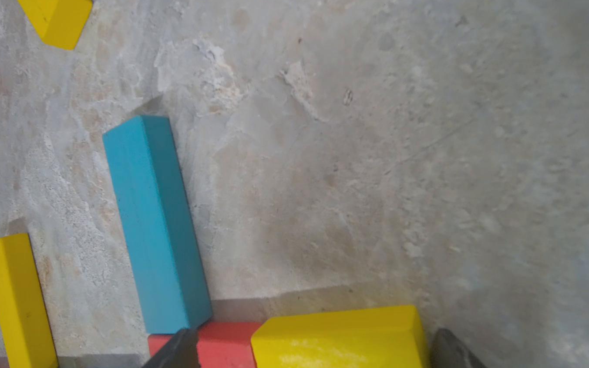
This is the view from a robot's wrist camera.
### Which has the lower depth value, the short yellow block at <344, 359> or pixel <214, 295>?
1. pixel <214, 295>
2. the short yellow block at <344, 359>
2

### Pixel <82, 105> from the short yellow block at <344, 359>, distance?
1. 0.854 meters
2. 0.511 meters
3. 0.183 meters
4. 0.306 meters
3

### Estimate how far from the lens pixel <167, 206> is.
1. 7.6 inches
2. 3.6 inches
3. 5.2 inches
3

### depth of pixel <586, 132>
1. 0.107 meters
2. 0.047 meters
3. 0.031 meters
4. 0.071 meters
4

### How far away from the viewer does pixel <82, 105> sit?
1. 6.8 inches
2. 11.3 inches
1

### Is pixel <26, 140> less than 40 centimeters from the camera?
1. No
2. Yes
2

